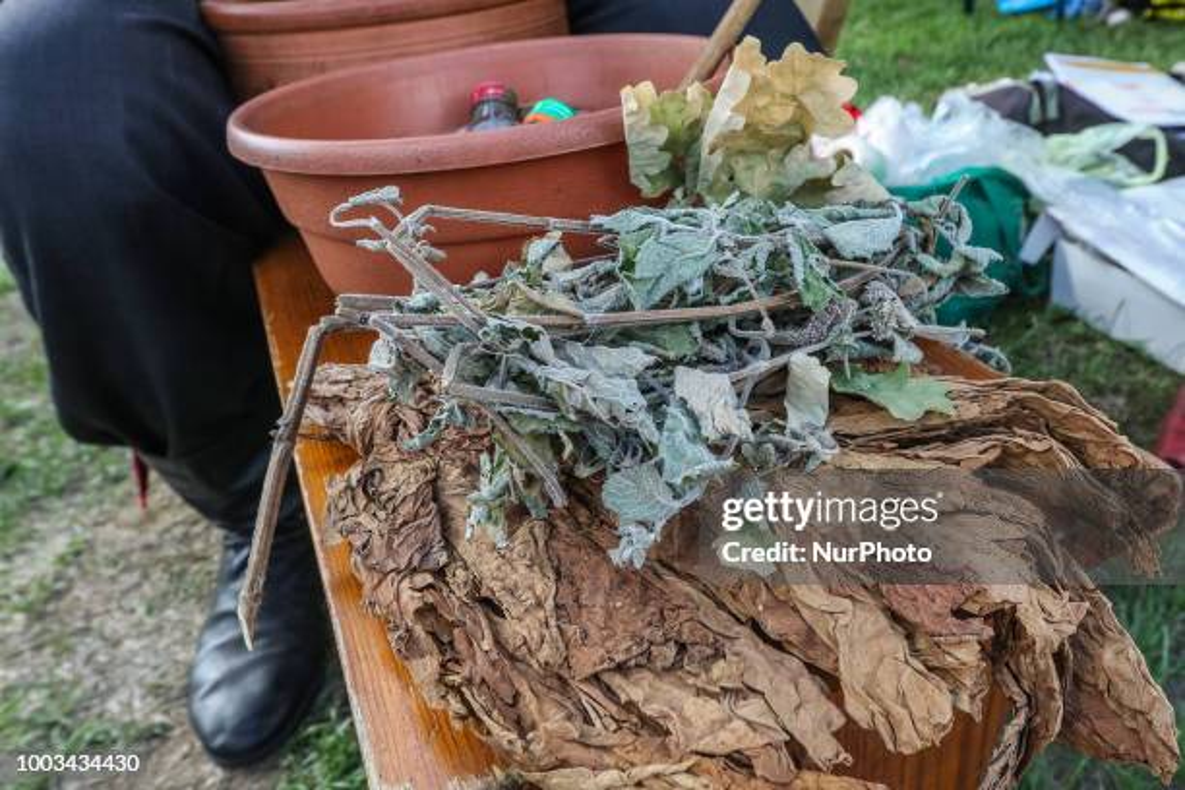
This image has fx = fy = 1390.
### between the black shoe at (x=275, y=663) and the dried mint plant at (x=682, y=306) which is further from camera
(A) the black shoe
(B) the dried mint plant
(A)

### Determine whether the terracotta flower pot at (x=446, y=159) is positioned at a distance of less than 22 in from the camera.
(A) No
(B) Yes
(A)

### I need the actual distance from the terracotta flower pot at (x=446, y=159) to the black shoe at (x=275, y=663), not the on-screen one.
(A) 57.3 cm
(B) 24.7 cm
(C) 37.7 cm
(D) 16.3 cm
(A)

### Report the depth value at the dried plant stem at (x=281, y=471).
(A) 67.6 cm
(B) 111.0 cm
(A)

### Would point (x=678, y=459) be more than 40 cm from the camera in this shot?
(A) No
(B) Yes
(B)

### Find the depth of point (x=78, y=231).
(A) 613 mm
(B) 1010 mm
(B)

